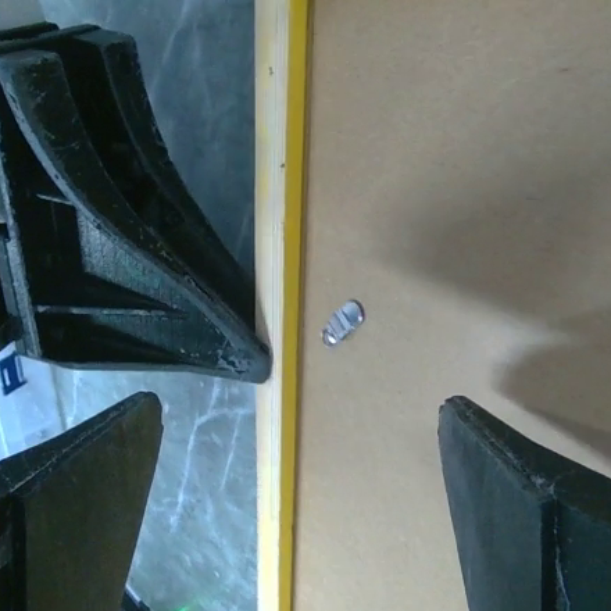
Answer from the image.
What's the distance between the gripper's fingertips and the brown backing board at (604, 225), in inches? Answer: 3.2
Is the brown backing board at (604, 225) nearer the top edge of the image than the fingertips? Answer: yes
